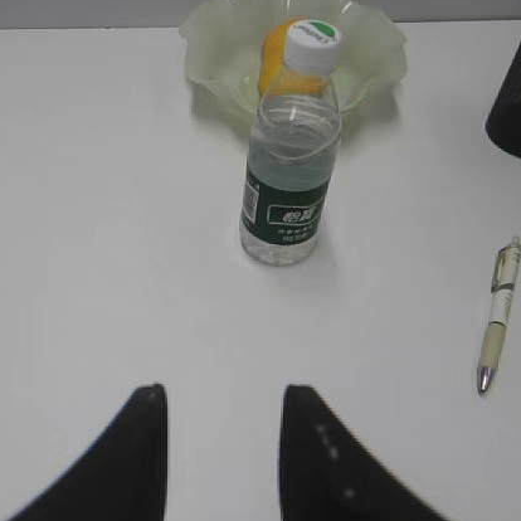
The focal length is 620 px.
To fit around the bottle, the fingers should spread 0.06m.
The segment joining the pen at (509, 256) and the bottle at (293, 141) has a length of 0.20m.
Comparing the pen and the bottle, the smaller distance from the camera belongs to the bottle.
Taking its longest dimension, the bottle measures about 0.17m.
